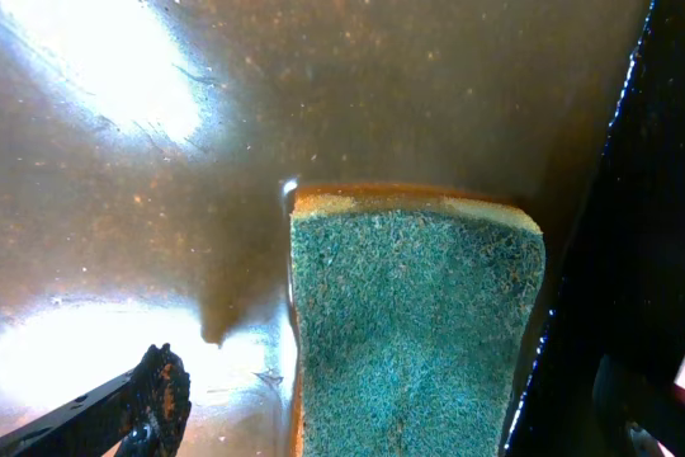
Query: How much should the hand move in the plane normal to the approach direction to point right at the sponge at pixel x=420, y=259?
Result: right 0.008 metres and up 0.025 metres
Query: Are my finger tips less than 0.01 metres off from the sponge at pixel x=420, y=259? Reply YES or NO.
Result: NO
